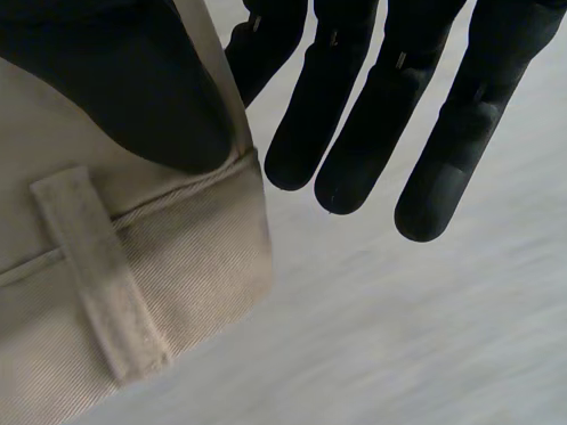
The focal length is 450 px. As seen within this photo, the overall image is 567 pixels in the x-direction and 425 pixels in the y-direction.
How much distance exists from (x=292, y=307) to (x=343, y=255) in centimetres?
9.3

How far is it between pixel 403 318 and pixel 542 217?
0.266 metres

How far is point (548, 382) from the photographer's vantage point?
0.620 meters

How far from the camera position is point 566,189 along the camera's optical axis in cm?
66.4

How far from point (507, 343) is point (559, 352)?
0.290 ft

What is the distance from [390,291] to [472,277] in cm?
12.5

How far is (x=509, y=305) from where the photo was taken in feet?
2.035

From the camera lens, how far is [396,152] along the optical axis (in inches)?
23.97

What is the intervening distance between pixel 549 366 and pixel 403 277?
0.258 m

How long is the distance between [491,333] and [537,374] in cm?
9.5

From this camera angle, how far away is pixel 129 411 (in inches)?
19.51

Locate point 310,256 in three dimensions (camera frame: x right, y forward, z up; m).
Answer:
(0.035, 0.564, -0.056)

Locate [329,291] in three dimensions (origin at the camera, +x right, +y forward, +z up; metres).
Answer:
(0.058, 0.565, -0.099)

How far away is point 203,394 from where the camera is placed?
0.516 metres

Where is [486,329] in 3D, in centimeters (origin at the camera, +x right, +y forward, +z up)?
(27.9, 60.8, -16.2)

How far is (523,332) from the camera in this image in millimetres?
620

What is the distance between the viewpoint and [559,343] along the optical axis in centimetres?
63.1

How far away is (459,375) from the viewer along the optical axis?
1.938 ft
